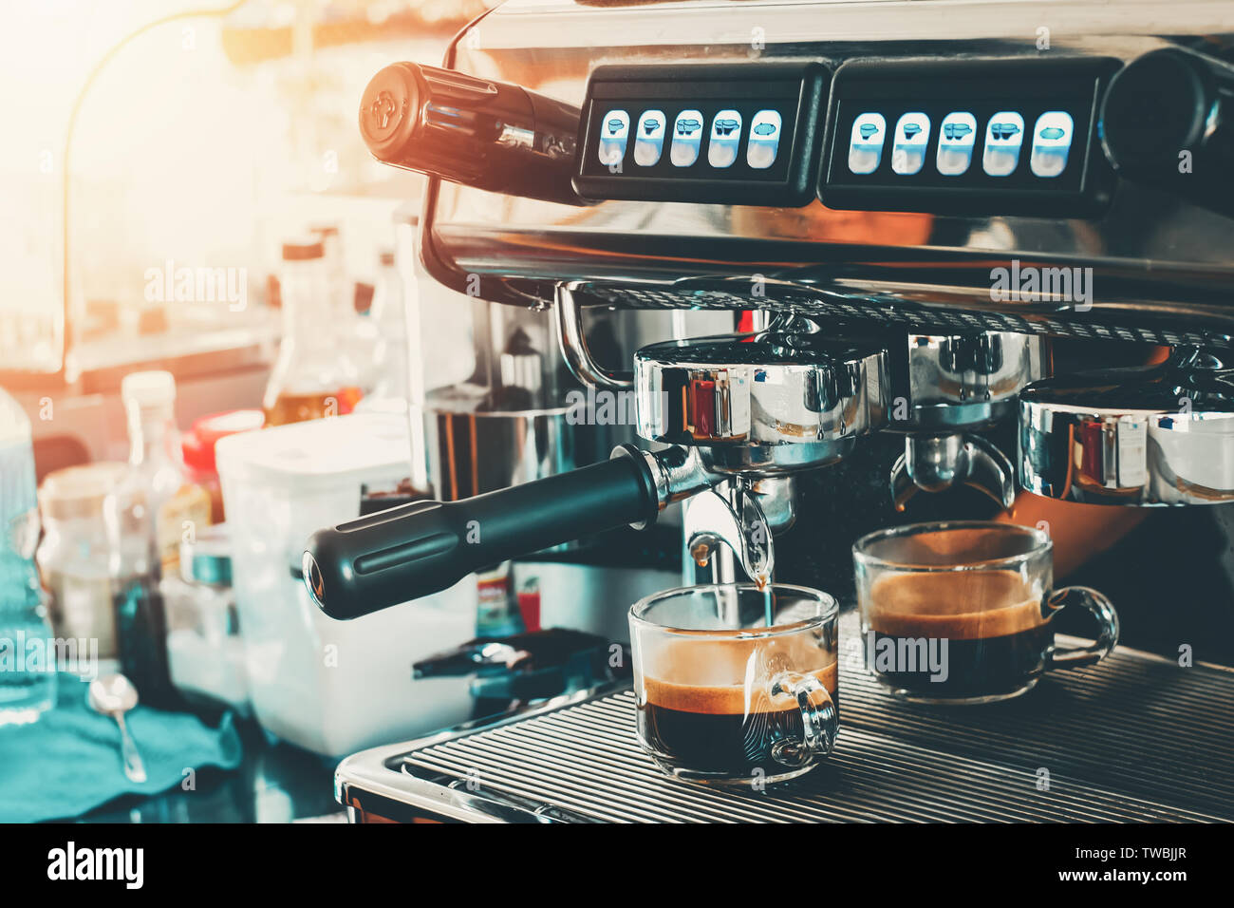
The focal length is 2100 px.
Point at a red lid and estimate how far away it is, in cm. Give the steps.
Position in the image: (213, 434)
Edges: (184, 459), (259, 410)
Size in pixels = √((259 − 184)² + (459 − 410)²) = 90 px
Actual size ≈ 6.0 cm
Distance from the camera = focal length × actual size ÷ size in pixels = 2100 × 6.0 ÷ 90 = 140.0 cm
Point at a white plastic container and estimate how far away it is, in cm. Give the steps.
Position in the image: (282, 614)
Edges: (284, 426), (373, 745)
Size in pixels = √((373 − 284)² + (745 − 426)²) = 331 px
Actual size ≈ 18.6 cm
Distance from the camera = focal length × actual size ÷ size in pixels = 2100 × 18.6 ÷ 331 = 118.0 cm
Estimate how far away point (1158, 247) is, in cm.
80.2
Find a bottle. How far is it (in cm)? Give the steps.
Position in the image: (147, 530)
Edges: (142, 701), (152, 372)
Size in pixels = √((152 − 142)² + (701 − 372)²) = 329 px
Actual size ≈ 20.4 cm
Distance from the camera = focal length × actual size ÷ size in pixels = 2100 × 20.4 ÷ 329 = 130.2 cm
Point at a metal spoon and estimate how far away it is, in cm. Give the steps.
Position in the image: (116, 707)
Edges: (105, 674), (140, 781)
Size in pixels = √((140 − 105)² + (781 − 674)²) = 113 px
Actual size ≈ 6.6 cm
Distance from the camera = focal length × actual size ÷ size in pixels = 2100 × 6.6 ÷ 113 = 122.7 cm
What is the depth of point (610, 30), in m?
0.910
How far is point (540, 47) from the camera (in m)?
0.927
